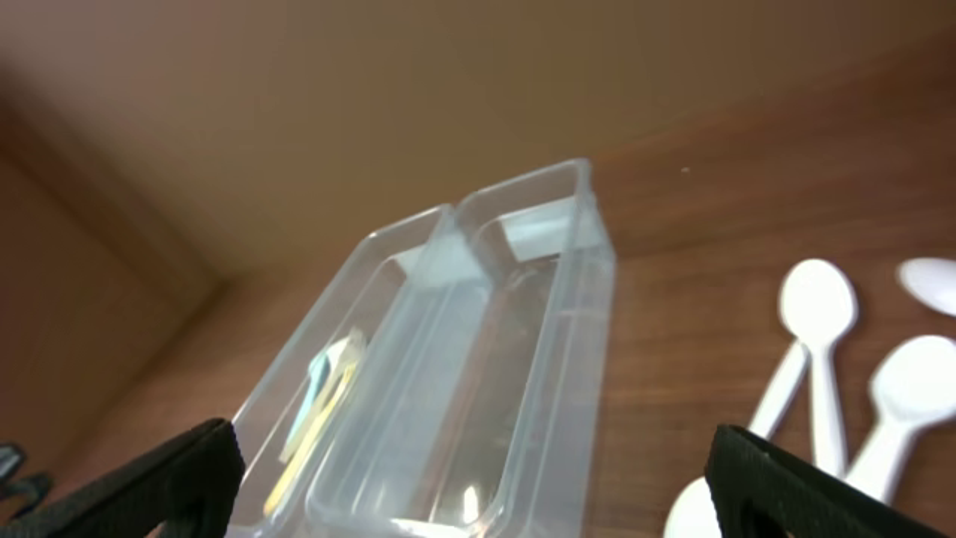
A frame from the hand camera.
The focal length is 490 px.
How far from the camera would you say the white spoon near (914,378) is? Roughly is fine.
about 25 centimetres

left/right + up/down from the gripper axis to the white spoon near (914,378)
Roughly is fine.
right by 23 centimetres, down by 9 centimetres

